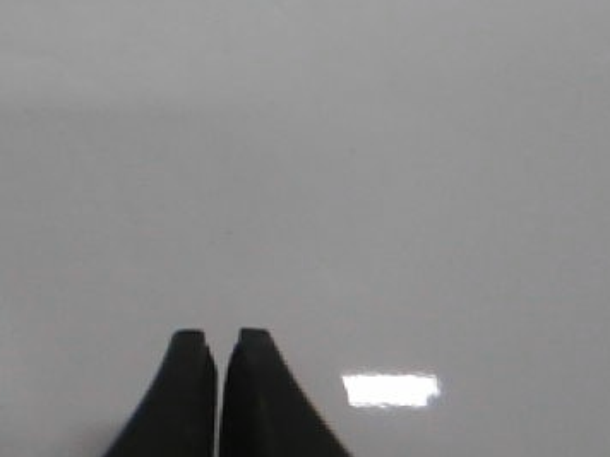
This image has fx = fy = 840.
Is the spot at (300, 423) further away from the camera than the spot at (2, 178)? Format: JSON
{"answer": false}
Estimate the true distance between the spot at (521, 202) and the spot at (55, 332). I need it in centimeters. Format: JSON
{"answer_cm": 8.9}
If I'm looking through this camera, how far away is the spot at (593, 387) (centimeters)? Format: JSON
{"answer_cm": 15.8}
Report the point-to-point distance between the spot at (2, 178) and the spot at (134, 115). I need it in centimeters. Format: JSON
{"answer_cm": 2.8}
